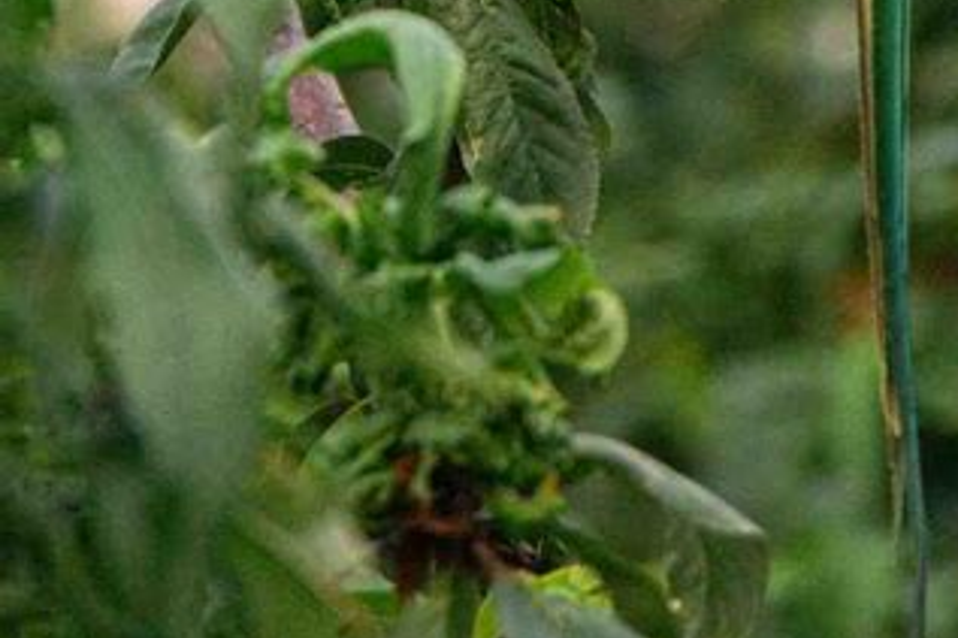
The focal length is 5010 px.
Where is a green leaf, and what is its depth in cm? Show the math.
Location: (170, 294)
Edges: (107, 80), (231, 500)
Size in pixels = √((231 − 107)² + (500 − 80)²) = 438 px
True size ≈ 6.9 cm
Depth = focal length × true size / size in pixels = 5010 × 6.9 / 438 = 78.9 cm
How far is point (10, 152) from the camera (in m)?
0.831
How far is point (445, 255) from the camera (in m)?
0.858
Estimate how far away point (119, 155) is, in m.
0.802
